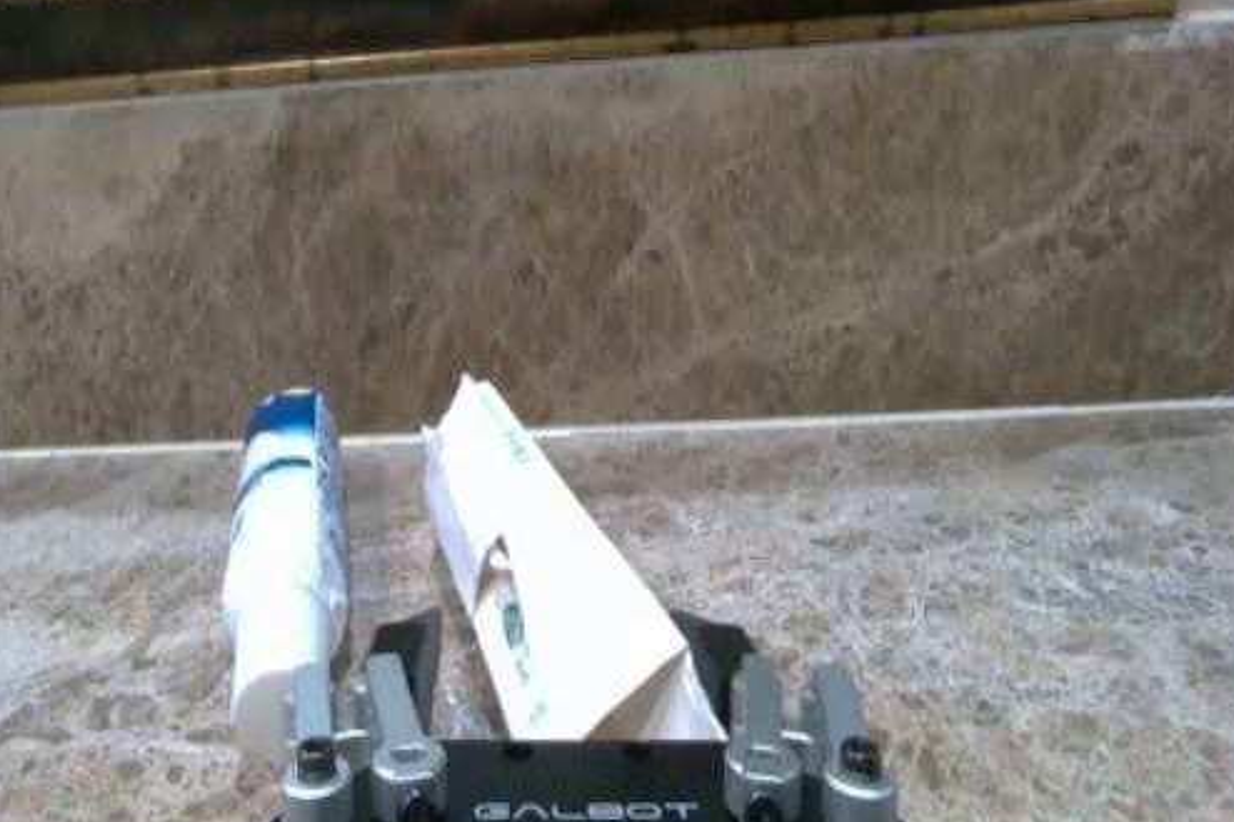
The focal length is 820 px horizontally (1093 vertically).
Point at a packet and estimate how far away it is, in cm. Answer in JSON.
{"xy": [545, 580], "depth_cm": 21.4}
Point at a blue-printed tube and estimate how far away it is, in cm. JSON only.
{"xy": [286, 565], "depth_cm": 24.5}
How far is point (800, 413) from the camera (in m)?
0.368
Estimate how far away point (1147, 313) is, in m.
0.347
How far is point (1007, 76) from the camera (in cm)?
32.6
